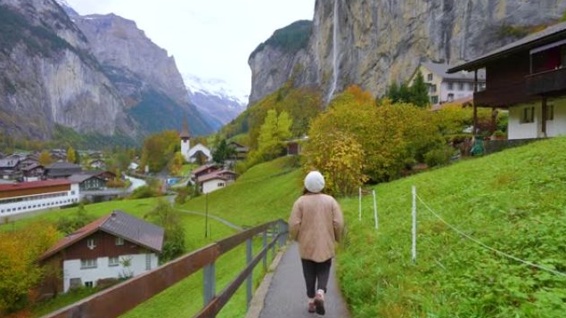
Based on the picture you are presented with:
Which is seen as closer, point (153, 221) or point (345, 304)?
point (345, 304)

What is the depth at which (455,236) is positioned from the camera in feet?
21.2

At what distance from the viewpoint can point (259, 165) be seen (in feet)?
213

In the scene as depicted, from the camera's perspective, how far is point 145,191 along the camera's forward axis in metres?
76.4

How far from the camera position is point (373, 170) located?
92.7 ft

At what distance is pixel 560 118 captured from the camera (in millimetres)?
20952

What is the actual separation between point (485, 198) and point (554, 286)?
5088 millimetres

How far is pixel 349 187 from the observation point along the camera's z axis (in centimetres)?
2407

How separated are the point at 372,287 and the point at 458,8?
80776 mm

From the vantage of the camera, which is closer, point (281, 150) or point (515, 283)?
point (515, 283)

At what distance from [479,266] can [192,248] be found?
3214 cm

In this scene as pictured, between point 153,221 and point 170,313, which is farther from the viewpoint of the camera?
point 153,221

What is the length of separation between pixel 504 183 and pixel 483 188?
0.54 meters

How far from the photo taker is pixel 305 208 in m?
5.42

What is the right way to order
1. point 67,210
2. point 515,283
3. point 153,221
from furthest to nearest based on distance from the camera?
1. point 67,210
2. point 153,221
3. point 515,283

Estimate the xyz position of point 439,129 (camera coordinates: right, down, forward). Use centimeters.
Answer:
(1355, -254, 3202)

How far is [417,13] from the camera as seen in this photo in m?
80.2

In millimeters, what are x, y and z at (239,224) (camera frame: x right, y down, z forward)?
(-4724, 7132, 39735)

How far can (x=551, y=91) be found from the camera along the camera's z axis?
1924 centimetres

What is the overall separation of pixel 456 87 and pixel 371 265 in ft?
221

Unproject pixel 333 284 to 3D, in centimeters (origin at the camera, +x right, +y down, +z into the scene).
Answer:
(101, 250, 734)

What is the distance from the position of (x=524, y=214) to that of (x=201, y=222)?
4114 centimetres

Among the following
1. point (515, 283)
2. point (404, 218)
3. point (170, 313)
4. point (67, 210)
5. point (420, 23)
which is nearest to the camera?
point (515, 283)
